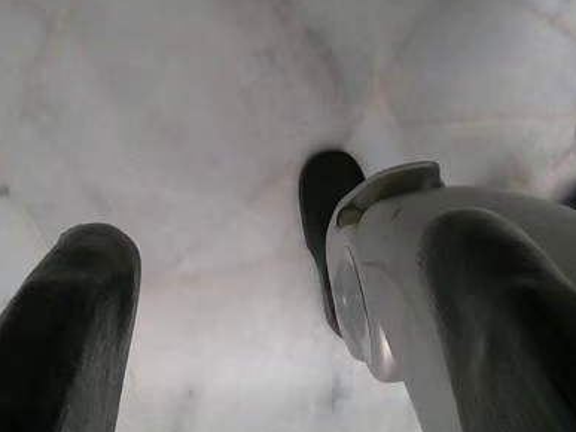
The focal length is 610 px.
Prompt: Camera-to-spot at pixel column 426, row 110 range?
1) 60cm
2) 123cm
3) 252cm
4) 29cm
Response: 1

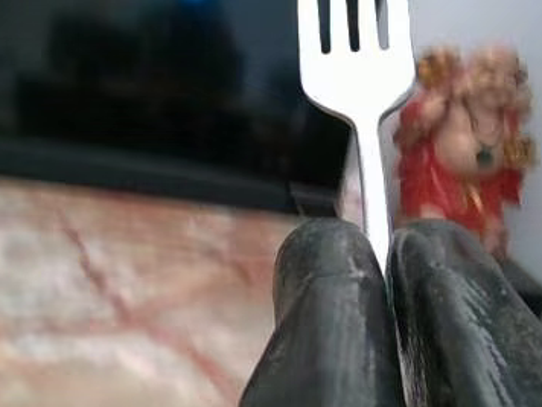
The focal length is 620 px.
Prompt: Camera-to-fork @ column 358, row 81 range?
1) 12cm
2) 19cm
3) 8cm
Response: 1

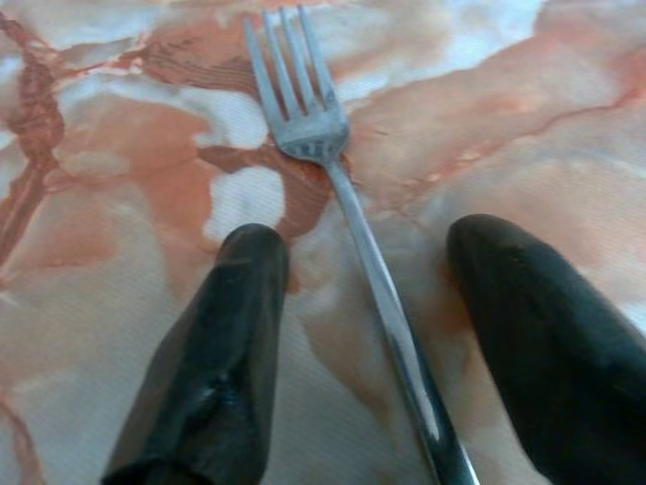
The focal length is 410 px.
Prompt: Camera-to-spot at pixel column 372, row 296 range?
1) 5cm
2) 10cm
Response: 2

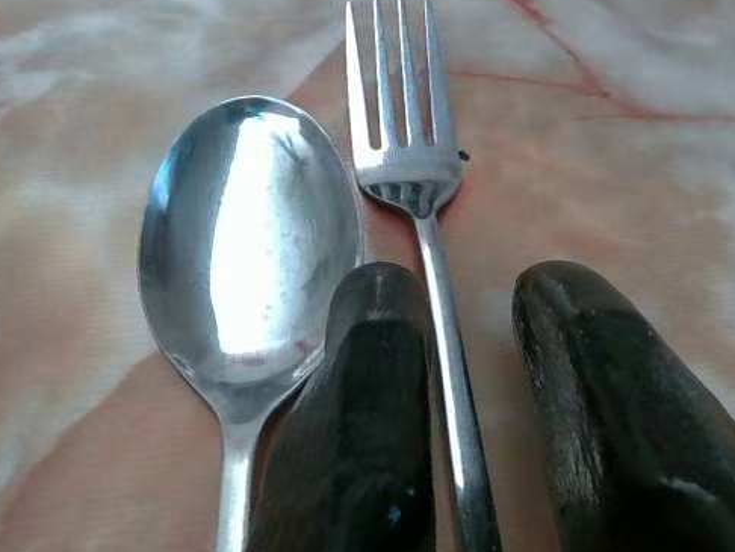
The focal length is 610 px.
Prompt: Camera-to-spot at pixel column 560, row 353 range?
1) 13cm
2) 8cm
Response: 2

